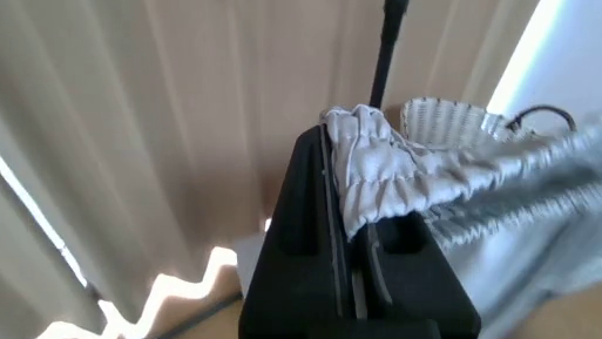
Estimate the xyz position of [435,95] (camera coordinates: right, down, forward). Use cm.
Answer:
(39.5, -21.8, 110.6)

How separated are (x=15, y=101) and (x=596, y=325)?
1.402 m

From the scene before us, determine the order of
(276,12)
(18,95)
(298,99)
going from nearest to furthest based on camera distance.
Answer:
(18,95) < (276,12) < (298,99)

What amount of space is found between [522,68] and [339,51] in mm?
807

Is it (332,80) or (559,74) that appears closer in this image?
(332,80)

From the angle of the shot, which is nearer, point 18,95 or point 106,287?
point 18,95

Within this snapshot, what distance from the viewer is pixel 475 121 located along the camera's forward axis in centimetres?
96.3

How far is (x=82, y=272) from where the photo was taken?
0.785 m

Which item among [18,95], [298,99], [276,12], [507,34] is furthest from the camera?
[507,34]

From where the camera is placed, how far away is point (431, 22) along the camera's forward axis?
87.7 cm

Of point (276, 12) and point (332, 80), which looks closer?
point (276, 12)

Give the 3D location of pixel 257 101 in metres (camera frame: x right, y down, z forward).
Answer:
(-0.087, -0.139, 0.769)

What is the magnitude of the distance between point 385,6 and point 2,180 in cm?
61.9

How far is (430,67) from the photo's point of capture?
0.993 m

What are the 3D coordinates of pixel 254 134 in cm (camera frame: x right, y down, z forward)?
(-10.0, -7.7, 81.8)

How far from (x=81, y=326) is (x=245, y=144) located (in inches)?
22.88

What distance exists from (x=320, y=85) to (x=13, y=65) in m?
0.541

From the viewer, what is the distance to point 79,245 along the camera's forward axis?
28.61 inches

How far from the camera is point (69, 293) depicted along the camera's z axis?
80.4 centimetres

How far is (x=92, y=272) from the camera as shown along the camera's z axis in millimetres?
794

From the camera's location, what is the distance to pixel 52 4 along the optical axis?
0.478 meters

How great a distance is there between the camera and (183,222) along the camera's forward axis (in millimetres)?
863

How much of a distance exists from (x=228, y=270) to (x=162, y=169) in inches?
18.45
